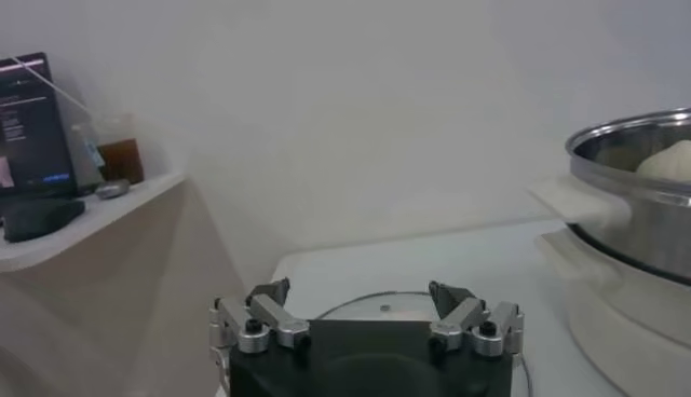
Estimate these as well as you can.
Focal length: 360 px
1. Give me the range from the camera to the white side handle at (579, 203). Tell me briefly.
Approximately 290 millimeters.
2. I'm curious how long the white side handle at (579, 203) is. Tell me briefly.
It measures roughly 80 millimeters.
